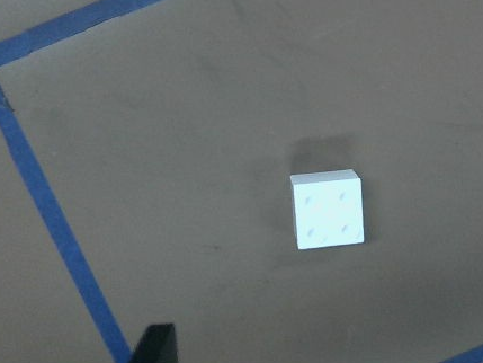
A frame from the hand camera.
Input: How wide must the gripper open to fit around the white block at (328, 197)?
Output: roughly 3.1 cm
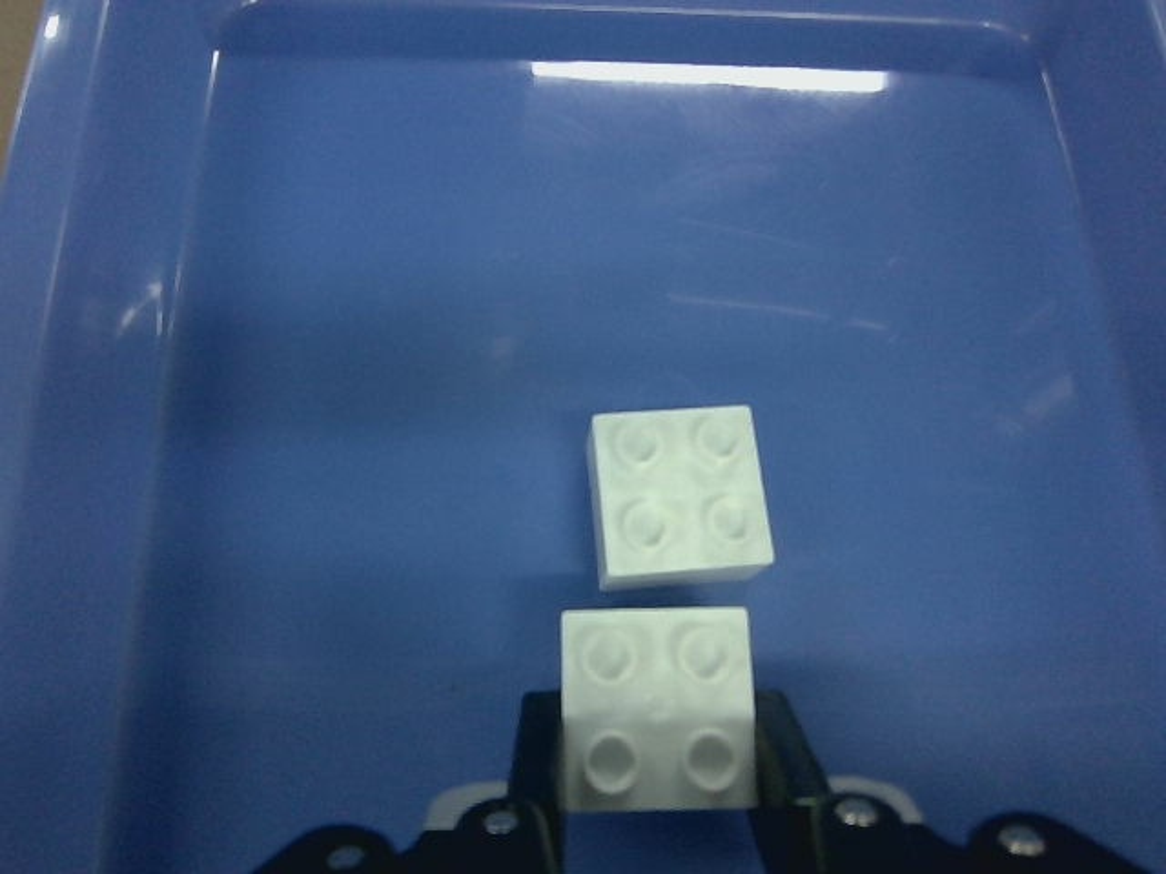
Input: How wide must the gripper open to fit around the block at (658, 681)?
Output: roughly 3.2 cm
